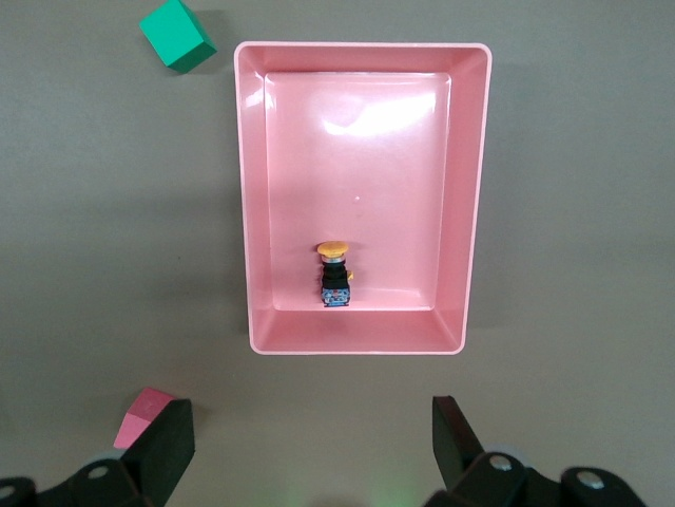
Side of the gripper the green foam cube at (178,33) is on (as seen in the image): left
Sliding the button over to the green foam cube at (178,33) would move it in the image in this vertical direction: up.
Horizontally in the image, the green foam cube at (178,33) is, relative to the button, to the left.
